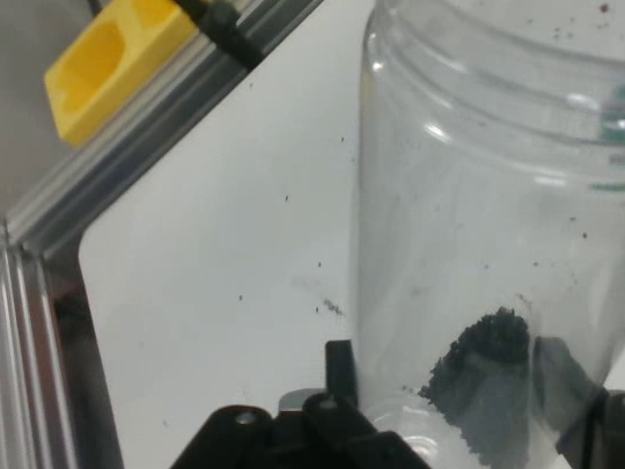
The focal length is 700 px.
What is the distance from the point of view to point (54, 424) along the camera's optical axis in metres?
0.731

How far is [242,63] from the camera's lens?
723 millimetres

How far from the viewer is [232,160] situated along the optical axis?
0.633 metres

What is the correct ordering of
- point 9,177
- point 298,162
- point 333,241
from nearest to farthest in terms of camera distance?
point 333,241 → point 298,162 → point 9,177

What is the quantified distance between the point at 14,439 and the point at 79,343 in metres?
0.297

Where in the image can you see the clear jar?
[514, 239]

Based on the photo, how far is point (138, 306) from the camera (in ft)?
2.067

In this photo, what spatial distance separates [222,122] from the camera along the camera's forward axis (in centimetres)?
66.3

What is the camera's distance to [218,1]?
26.05 inches

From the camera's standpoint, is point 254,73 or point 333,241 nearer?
point 333,241

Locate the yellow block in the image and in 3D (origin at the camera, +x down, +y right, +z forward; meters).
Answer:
[132, 41], at (-0.232, -0.215, 0.856)

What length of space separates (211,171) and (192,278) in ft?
0.344

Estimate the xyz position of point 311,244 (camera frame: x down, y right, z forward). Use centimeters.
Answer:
(0.8, 0.0, 53.6)

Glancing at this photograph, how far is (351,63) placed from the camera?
1.941 feet

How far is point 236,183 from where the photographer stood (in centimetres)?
61.8

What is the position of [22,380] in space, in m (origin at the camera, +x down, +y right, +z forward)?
(0.154, -0.305, 0.747)

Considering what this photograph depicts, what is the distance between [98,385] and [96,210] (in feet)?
0.813

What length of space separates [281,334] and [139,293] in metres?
0.180

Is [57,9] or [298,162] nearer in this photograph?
[298,162]
